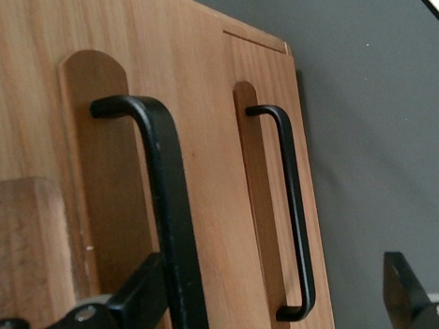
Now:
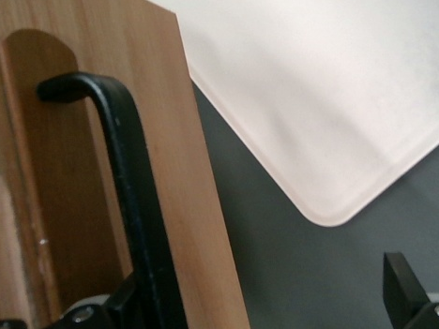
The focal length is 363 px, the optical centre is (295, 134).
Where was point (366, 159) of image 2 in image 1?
out of view
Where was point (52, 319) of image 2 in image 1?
on the gripper
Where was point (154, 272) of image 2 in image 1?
on the gripper
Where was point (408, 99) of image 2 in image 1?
out of view
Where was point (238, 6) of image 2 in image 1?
out of view
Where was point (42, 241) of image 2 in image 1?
moved
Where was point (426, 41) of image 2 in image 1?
out of view
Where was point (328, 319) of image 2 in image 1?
out of view
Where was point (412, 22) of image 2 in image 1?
out of view
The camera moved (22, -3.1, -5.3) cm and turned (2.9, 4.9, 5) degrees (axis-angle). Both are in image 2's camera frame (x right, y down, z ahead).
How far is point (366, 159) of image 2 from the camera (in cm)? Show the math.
Match in image 1: out of view, so can't triangulate
Estimated depth ≈ 35.6 cm
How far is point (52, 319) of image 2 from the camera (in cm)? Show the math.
Match in image 1: it moves with the camera, so can't triangulate
Estimated depth ≈ 11.9 cm
